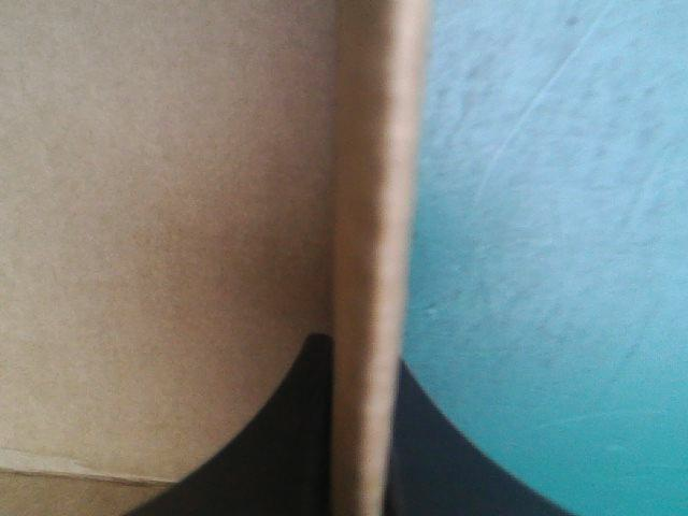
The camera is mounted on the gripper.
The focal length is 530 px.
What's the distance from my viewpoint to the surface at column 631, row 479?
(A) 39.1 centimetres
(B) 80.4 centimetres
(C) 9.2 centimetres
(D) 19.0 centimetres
(D)
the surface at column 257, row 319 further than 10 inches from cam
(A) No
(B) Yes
(A)
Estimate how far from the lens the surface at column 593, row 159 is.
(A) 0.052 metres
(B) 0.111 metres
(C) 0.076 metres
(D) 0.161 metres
(D)
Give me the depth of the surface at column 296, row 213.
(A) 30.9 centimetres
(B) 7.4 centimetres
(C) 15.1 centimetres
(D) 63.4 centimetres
(C)
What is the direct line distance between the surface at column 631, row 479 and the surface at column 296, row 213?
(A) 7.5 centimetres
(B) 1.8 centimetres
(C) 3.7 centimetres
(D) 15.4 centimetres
(D)
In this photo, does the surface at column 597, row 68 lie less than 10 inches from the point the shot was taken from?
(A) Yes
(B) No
(A)
